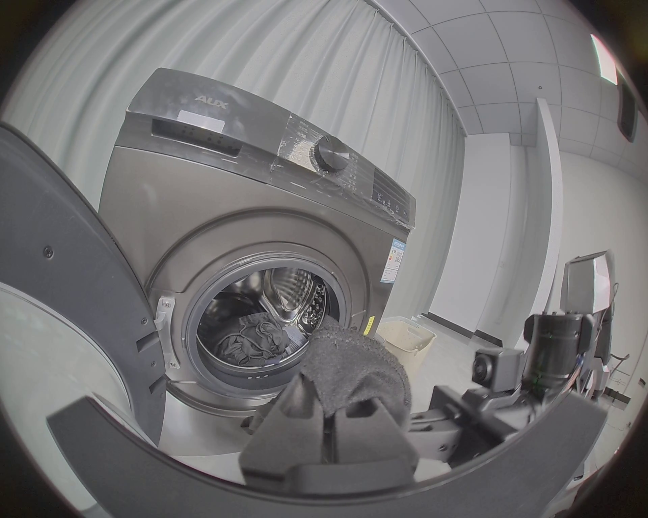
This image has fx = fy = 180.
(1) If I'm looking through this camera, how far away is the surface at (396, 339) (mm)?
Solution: 968
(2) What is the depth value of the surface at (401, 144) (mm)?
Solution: 1129
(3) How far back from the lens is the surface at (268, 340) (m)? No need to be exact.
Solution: 0.42
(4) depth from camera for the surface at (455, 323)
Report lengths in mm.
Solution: 1924
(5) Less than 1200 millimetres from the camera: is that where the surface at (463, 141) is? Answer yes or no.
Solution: no
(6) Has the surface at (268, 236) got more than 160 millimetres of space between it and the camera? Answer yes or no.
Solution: yes
